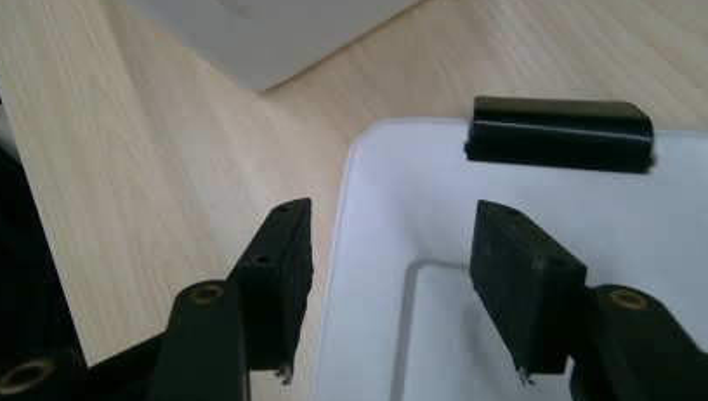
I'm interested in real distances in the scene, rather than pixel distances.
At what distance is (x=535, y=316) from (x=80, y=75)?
0.984ft

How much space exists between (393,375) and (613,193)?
0.114 meters

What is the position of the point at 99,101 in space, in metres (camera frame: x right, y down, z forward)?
(-0.165, -0.064, 0.243)

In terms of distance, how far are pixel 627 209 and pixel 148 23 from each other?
28.5 cm

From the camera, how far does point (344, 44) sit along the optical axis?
0.661 feet

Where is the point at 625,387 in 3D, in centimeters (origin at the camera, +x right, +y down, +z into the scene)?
(3.7, 2.6, 5.1)

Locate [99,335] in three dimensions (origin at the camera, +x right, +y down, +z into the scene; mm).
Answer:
(-149, 79, 220)

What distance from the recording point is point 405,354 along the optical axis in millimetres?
158

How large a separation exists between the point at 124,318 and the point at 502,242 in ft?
0.724

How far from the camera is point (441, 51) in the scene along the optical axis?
197mm

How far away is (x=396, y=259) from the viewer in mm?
161

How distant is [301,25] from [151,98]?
121mm

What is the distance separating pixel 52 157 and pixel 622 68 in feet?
1.094

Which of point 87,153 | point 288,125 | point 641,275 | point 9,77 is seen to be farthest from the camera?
point 9,77

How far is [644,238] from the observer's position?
0.143m

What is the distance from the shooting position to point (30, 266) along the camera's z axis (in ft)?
1.013

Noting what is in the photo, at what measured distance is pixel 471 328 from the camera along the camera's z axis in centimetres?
15.4

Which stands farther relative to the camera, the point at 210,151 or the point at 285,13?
the point at 210,151

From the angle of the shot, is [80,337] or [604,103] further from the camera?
[80,337]

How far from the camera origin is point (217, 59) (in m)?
0.170

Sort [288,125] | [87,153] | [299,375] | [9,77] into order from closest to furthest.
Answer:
[299,375]
[288,125]
[87,153]
[9,77]

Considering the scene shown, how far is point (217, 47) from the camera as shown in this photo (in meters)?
0.162
